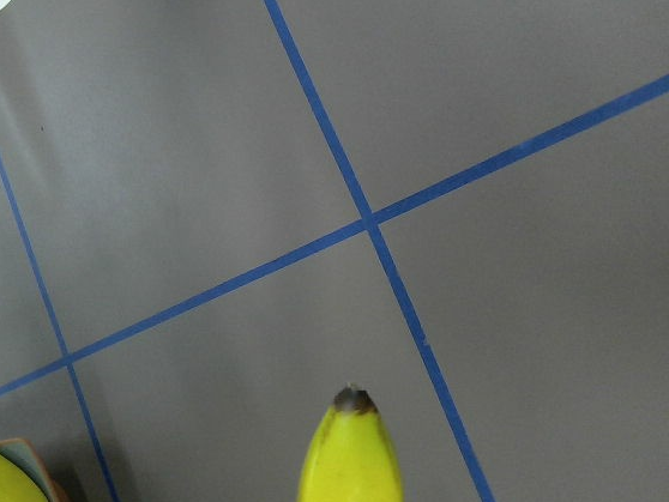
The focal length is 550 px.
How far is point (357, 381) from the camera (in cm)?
45.6
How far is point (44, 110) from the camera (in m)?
0.612
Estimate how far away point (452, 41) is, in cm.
40.0
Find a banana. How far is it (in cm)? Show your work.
Position in the image: (350, 473)
Edges: (308, 450), (393, 450)
Apparent span = 393 - 308 = 85 px
Real span ~ 2.0 cm
Depth = focal length * real span / apparent span = 550 * 2.0 / 85 = 12.9 cm
